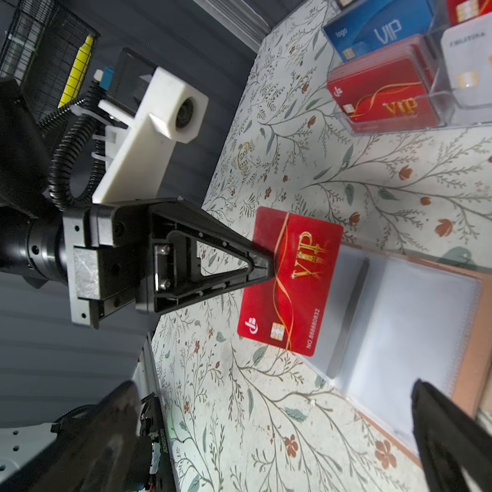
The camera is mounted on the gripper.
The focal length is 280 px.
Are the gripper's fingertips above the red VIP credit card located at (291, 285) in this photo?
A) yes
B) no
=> B
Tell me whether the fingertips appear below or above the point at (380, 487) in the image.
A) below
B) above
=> B
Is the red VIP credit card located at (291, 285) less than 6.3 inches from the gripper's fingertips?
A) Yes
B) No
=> A
